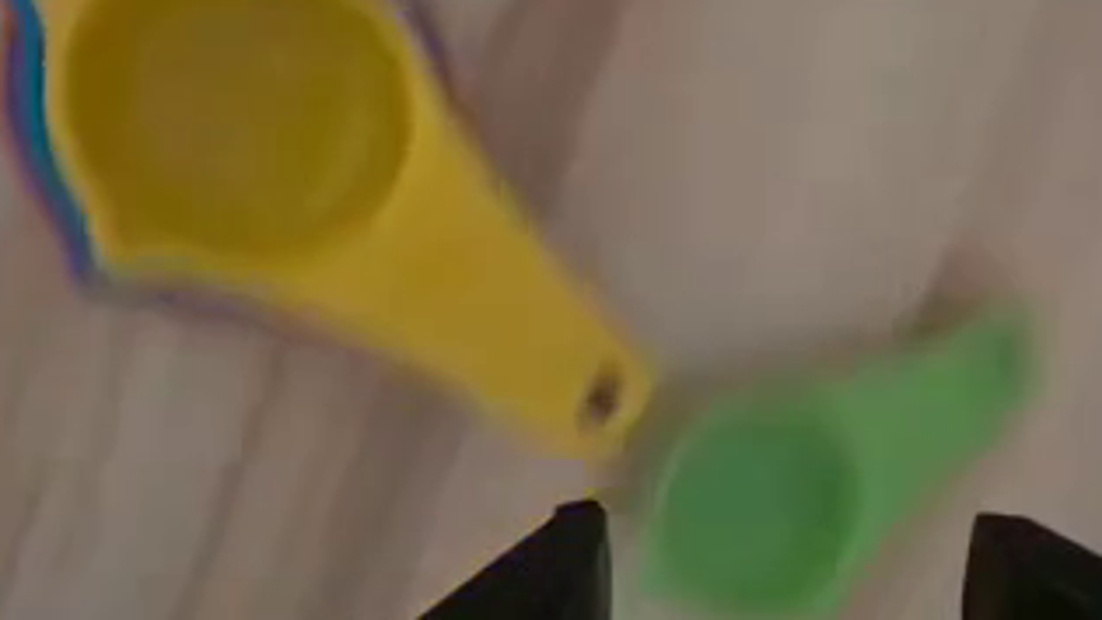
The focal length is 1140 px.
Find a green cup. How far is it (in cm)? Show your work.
Position in the image: (809, 460)
Edge pixels: (679, 598), (931, 340)
Span in the image = √((931 − 679)² + (598 − 340)²) = 361 px
Real span ≈ 9.6 cm
Distance = focal length × real span ÷ span in the image = 1140 × 9.6 ÷ 361 = 30.3 cm
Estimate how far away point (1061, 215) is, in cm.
33.2
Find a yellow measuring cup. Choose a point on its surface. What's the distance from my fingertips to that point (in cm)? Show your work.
Where the fingertips would meet: pixel (809, 570), depth ≈ 11.0 cm
Yellow measuring cup: pixel (264, 152), depth ≈ 22.1 cm
Ahead = object depth − fingertip depth = 22.1 − 11.0 = 11.1 cm
Right of the fingertips ≈ -9.6 cm
Down from the fingertips ≈ -6.2 cm
Straight-line distance = √(ahead² + right² + down²) = √(11.1² + (-9.6)² + (-6.2)²) = 15.9 cm
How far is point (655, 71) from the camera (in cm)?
29.1
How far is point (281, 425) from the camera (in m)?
0.28
